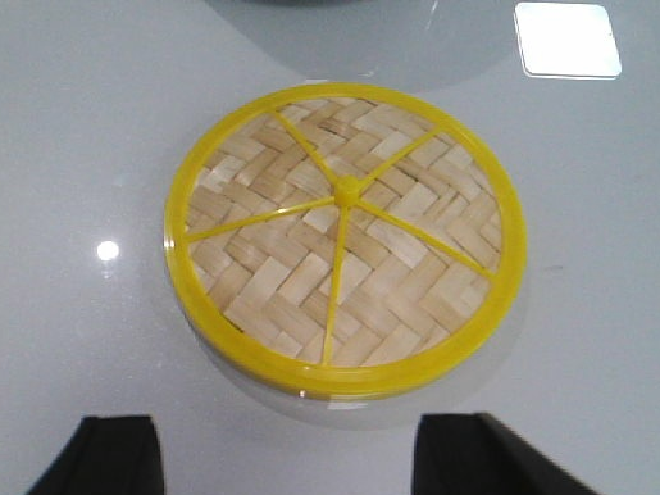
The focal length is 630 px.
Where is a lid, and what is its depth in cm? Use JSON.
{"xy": [345, 231], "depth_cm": 36.0}
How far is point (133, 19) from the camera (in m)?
0.486
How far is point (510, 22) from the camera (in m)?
0.491
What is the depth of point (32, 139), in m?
0.434
